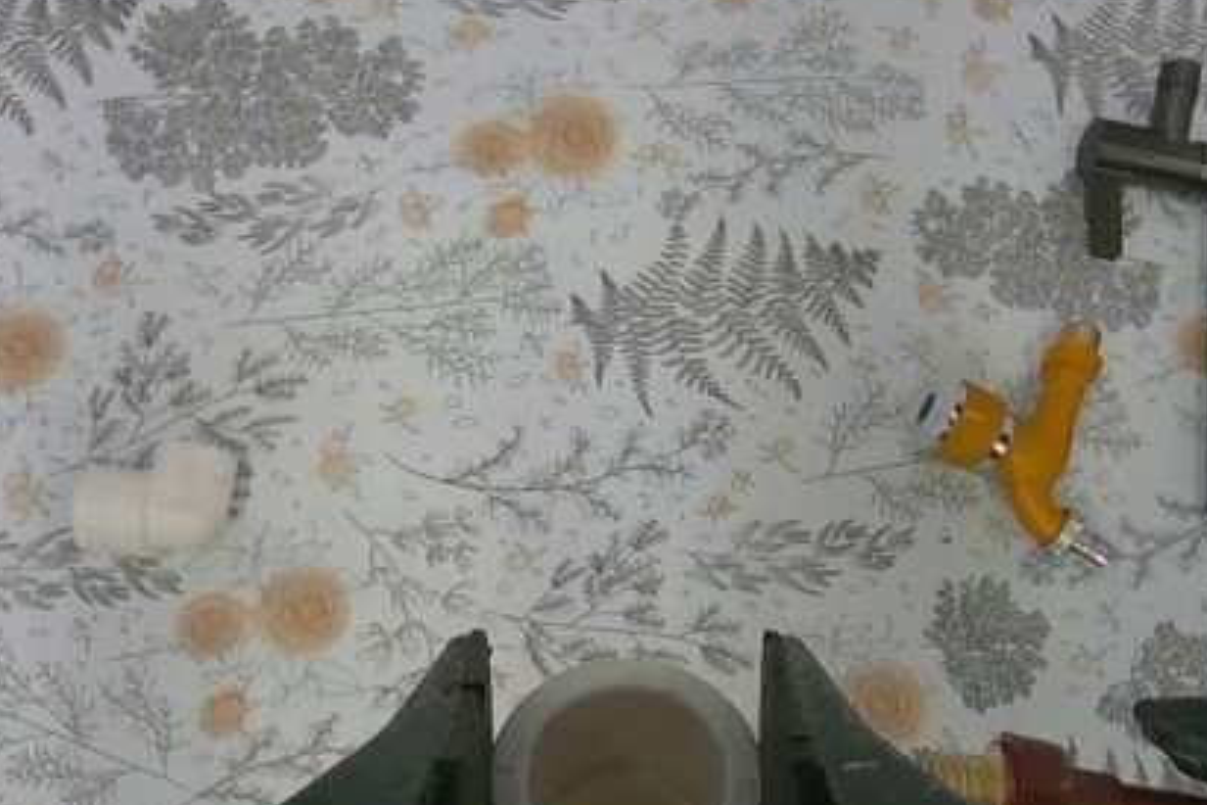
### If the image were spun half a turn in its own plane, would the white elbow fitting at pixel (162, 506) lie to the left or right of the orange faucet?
right

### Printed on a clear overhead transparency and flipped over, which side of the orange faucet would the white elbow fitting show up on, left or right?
right

